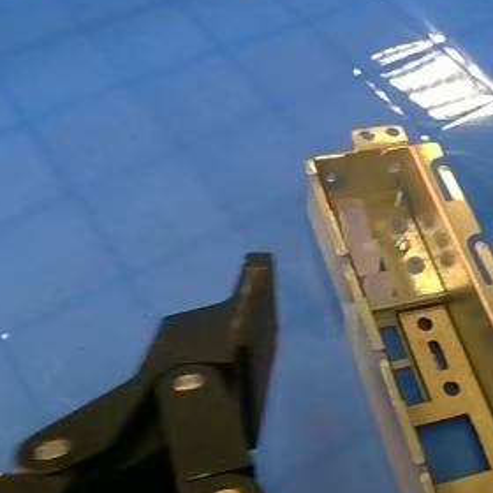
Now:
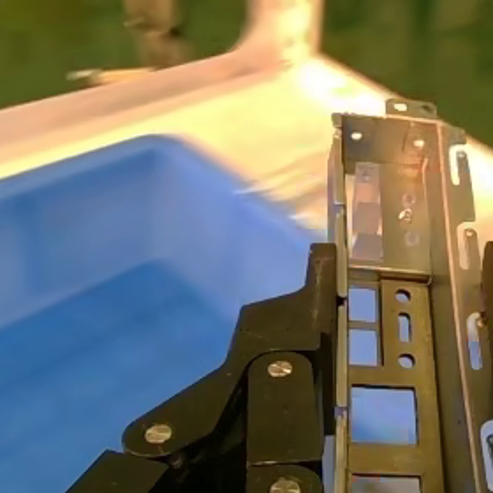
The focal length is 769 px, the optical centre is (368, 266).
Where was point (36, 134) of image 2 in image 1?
out of view
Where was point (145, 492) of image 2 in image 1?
on the gripper
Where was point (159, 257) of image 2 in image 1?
out of view
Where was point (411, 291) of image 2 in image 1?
moved
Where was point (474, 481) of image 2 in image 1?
moved
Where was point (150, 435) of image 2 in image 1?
on the gripper
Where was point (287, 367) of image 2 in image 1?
on the gripper
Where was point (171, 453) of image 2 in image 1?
on the gripper
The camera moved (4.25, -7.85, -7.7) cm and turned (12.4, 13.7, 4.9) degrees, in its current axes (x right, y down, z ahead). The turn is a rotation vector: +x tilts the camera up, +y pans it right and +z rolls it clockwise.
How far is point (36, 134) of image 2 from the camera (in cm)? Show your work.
Match in image 1: out of view, so can't triangulate
Estimated depth ≈ 47.3 cm
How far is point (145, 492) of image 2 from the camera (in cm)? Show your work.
Match in image 1: it moves with the camera, so can't triangulate
Estimated depth ≈ 9.5 cm
